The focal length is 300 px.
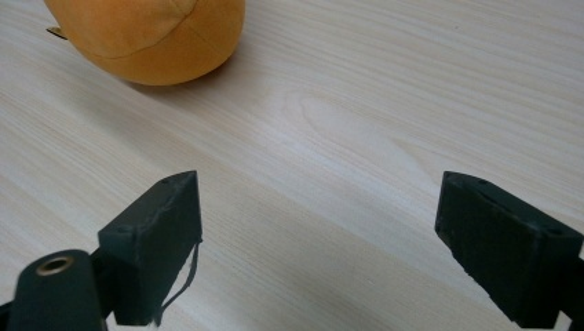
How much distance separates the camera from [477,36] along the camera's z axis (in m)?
0.24

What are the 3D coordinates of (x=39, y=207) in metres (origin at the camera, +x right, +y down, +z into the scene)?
(-0.158, 0.027, 0.186)

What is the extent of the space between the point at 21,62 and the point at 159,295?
0.29 m

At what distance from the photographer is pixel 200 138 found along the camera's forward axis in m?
0.20

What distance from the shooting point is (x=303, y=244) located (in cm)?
16.9

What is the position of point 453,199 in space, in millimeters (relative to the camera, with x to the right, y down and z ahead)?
(48, 10, 89)

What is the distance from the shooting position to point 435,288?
15.5 centimetres

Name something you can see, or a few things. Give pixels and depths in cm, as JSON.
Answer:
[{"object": "plush", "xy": [148, 35], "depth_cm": 16.1}]

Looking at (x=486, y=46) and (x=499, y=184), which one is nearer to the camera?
(x=499, y=184)

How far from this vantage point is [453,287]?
15.5 centimetres

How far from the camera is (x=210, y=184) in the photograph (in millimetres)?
189

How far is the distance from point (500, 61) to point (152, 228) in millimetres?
264

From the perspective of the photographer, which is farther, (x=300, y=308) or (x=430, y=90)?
(x=430, y=90)

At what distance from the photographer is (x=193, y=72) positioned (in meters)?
0.20

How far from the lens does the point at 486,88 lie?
21.4 cm

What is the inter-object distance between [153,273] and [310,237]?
0.366 feet

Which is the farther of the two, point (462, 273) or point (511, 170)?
point (511, 170)

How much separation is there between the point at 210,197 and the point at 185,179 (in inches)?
3.95
